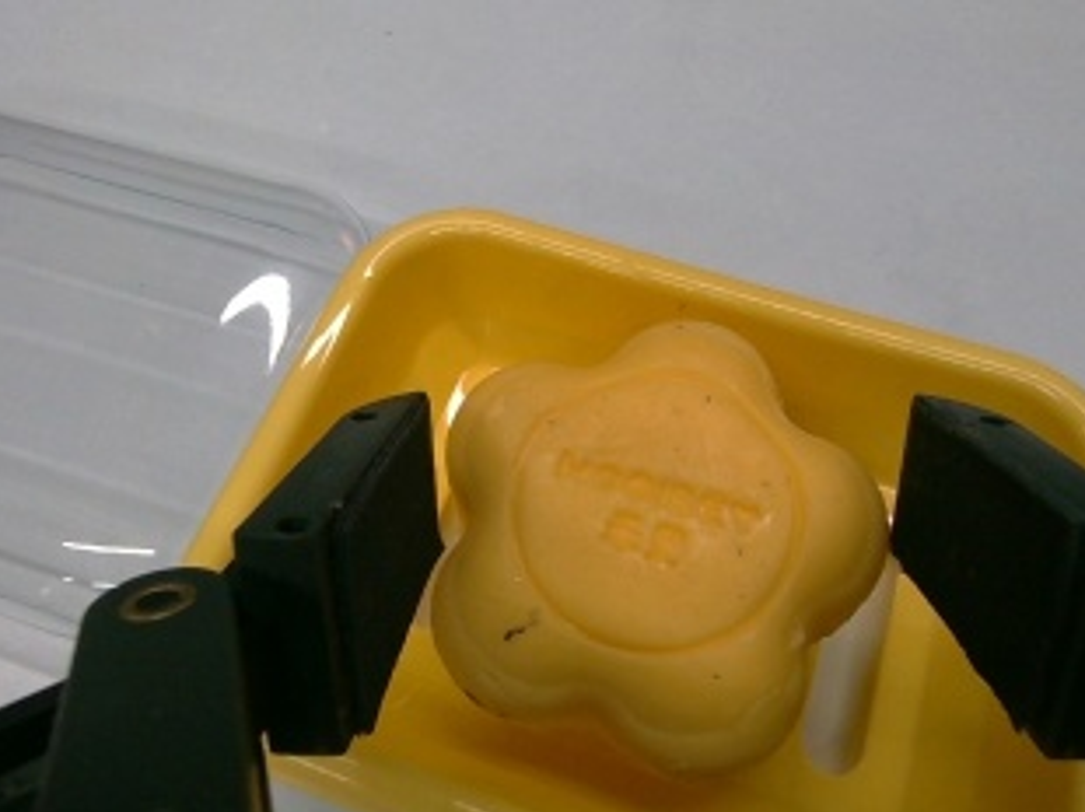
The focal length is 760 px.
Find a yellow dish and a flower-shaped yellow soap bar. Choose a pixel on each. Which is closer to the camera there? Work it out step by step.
Yellow dish: pixel (474, 292), depth ≈ 14.0 cm
Flower-shaped yellow soap bar: pixel (666, 554), depth ≈ 9.7 cm
Comparison: 9.7 < 14.0
Answer: flower-shaped yellow soap bar
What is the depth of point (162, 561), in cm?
14.5
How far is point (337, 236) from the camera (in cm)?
17.5
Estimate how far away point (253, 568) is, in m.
0.066
